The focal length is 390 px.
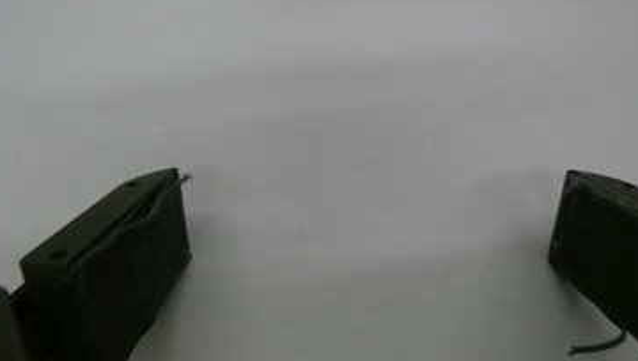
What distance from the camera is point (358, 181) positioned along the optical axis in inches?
4.00

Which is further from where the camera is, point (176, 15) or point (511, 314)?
point (176, 15)

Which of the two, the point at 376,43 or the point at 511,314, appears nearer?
the point at 511,314

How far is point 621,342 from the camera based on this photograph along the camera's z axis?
0.076 metres

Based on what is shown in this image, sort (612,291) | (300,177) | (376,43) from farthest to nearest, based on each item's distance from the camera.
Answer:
(376,43), (300,177), (612,291)

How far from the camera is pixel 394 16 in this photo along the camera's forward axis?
0.129m

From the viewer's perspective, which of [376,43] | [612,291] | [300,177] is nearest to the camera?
[612,291]

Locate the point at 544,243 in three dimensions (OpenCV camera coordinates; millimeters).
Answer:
(51, 14, 86)

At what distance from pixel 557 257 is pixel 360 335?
46mm

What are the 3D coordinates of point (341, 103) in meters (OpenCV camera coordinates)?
(0.007, -0.023, 0.113)

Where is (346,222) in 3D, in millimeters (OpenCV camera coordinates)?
(7, 11, 98)

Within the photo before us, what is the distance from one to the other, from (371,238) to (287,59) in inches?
2.58

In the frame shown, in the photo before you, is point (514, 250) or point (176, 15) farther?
point (176, 15)

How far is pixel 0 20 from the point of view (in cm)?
13.4

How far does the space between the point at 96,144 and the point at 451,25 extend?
0.116 m

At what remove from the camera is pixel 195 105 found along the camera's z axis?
0.375 feet

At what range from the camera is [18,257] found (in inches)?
3.55

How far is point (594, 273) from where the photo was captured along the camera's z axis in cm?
7.3

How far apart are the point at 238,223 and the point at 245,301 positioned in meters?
0.022

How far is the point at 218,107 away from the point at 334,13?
0.052 m

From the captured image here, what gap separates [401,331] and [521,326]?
0.025 meters

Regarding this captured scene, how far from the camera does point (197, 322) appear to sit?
0.082 m

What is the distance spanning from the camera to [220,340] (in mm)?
80
